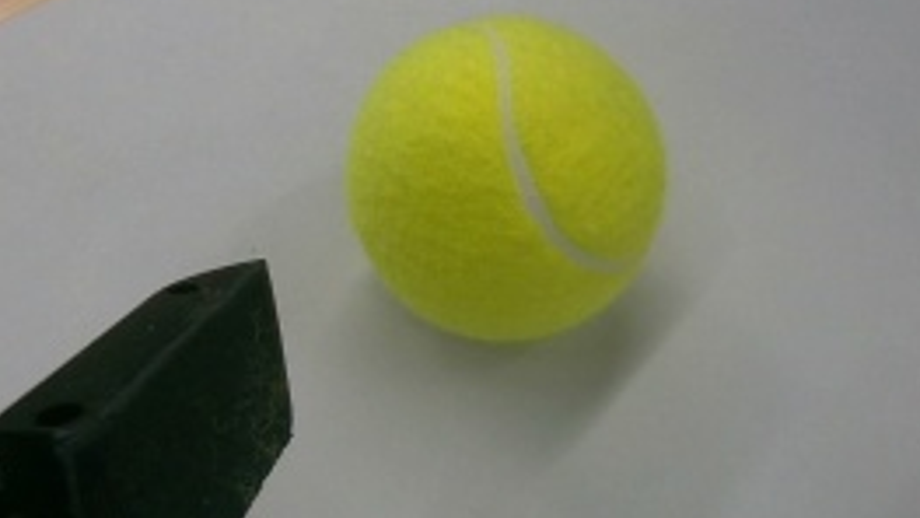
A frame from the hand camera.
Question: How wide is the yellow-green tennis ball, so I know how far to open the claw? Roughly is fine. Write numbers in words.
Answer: Six centimetres.

